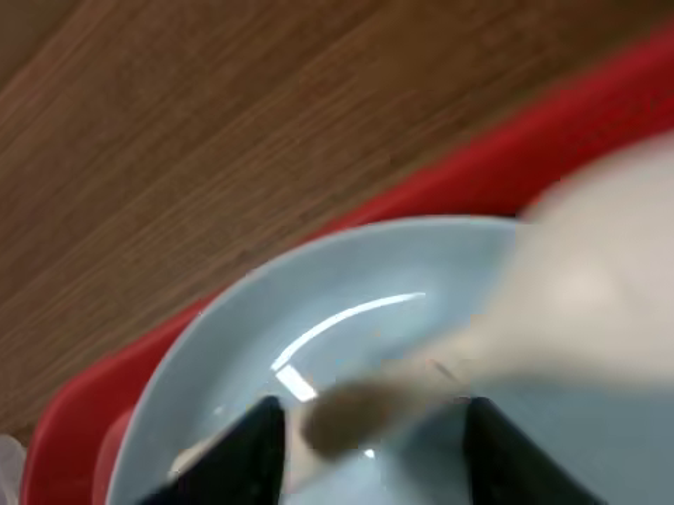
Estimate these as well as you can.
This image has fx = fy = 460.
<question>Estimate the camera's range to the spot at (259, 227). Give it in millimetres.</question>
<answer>about 140 mm</answer>
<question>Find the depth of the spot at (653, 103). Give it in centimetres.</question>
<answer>about 7.9 cm</answer>
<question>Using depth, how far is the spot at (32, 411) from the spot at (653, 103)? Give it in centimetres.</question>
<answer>about 22.7 cm</answer>
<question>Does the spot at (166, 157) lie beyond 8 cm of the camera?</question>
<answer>yes</answer>
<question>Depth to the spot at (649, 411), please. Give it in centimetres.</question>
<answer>about 8.2 cm</answer>
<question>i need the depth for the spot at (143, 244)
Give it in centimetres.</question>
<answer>about 16.6 cm</answer>
